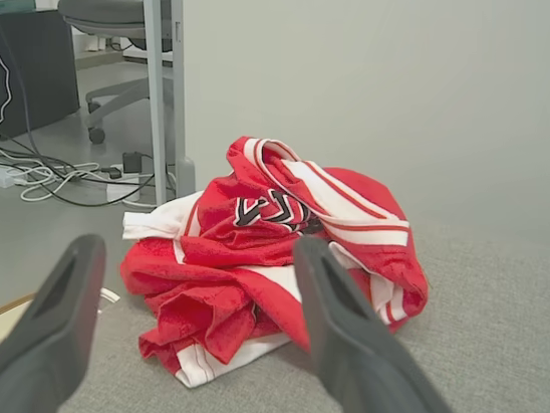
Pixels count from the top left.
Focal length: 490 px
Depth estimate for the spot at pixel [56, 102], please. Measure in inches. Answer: 76.8 in
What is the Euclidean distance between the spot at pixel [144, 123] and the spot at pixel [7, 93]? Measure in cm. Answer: 52.0 cm
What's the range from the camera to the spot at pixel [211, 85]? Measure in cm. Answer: 92.5 cm
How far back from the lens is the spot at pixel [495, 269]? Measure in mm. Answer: 418 mm
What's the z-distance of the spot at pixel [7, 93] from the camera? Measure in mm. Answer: 1721 mm
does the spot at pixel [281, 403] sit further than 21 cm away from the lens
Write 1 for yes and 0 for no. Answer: 1
